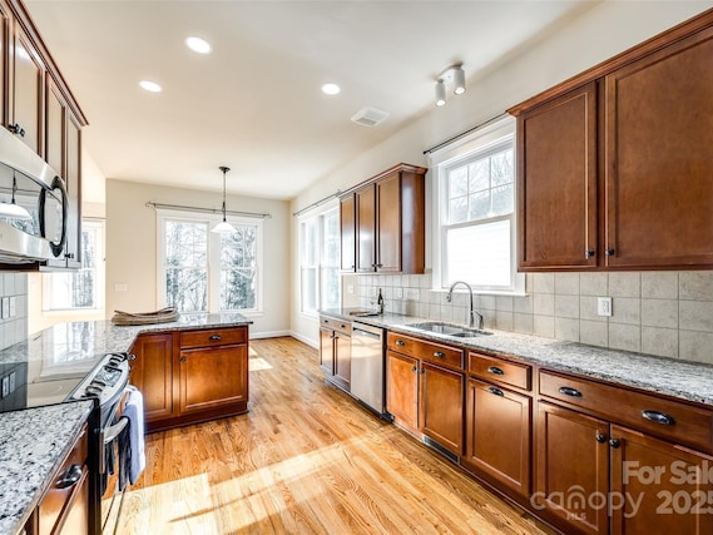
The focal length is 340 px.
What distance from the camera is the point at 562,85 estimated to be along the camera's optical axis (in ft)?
6.22

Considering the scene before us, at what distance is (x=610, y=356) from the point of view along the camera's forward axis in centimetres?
182

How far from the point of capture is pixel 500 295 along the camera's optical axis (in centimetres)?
261

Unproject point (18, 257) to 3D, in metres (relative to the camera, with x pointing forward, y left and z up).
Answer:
(1.42, 1.44, 0.04)

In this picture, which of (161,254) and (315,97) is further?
(161,254)

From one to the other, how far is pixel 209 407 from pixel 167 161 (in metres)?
3.45

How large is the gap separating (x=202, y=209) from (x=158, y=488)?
4956 mm

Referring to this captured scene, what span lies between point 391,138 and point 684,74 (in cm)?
277

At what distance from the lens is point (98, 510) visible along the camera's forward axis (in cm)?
127

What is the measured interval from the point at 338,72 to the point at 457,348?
2265 mm

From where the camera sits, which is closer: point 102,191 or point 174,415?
point 174,415

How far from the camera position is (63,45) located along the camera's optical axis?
2312 mm

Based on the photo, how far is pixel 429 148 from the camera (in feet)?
11.1

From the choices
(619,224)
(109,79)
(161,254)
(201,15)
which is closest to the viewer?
(619,224)

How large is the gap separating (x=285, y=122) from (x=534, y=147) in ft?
8.09

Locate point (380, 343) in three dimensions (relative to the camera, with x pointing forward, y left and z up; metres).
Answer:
(3.03, -0.21, -0.68)

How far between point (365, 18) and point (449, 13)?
510mm

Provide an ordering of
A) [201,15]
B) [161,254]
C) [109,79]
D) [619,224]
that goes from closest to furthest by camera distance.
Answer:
[619,224] < [201,15] < [109,79] < [161,254]

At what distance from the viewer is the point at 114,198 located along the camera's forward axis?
5.50 meters

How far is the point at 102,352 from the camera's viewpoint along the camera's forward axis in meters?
1.96

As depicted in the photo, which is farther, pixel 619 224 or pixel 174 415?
pixel 174 415

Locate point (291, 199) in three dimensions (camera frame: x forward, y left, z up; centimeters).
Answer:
(702, 135, 140)

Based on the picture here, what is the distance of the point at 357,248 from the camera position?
3.97 meters
